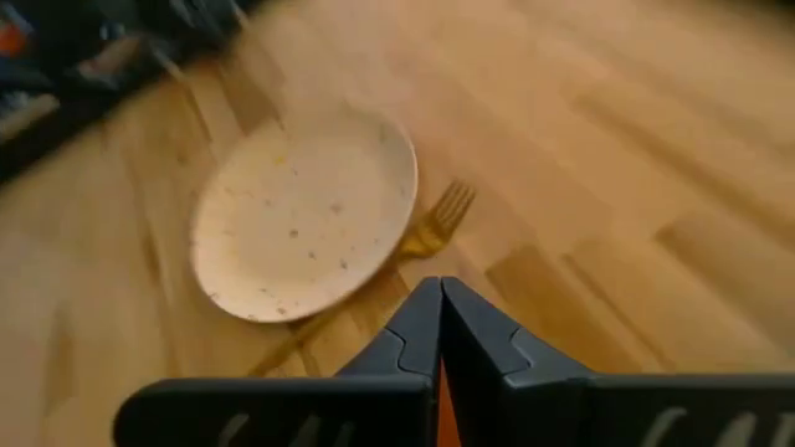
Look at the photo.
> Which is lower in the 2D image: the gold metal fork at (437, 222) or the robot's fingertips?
In the 2D image, the robot's fingertips appear lower than the gold metal fork at (437, 222).
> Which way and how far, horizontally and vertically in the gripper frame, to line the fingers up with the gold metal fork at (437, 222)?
Move the gripper 0.5 inches to the right and 1.9 inches down.
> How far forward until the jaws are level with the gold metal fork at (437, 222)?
The gold metal fork at (437, 222): 7.2 inches.
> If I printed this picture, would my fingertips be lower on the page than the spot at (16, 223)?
Yes.
